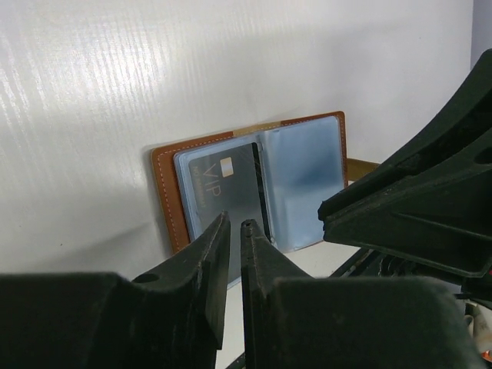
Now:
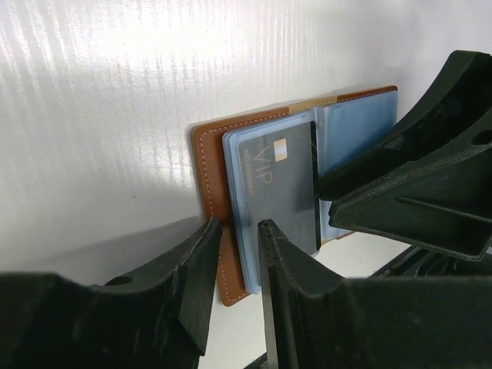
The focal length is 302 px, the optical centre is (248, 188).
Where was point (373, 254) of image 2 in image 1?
[328, 256]
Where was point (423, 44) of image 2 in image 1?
[342, 56]
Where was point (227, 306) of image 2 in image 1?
hidden
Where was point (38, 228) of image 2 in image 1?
out of view
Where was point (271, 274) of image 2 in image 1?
on the gripper
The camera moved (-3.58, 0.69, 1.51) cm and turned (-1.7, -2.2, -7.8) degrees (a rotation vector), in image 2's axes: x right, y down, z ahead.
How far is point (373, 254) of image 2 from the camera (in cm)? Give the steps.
Match in image 1: (328, 256)
Lens distortion: small
Without the rotation = (328, 256) rotated by (1.7, 2.2, 7.8) degrees = (330, 258)
Shift in x = 330 - 373 = -43 px
Pixels from centre = 330 - 248 = 82 px
Depth = (focal length * move right - pixels from centre * move ahead) / shift = (302 * (-3.58) - 82 * 1.51) / (-43) = (-1081.16 - 123.82) / (-43) = -1204.98 / (-43) = 28.0 cm
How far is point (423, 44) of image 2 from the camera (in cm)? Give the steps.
Match in image 1: (342, 56)
Lens distortion: small
Without the rotation = (342, 56) rotated by (1.7, 2.2, 7.8) degrees = (374, 59)
Shift in x = 374 - 423 = -49 px
Pixels from centre = 374 - 248 = 126 px
Depth = (focal length * move right - pixels from centre * move ahead) / shift = (302 * (-3.58) - 126 * 1.51) / (-49) = (-1081.16 - 190.26) / (-49) = -1271.42 / (-49) = 25.9 cm
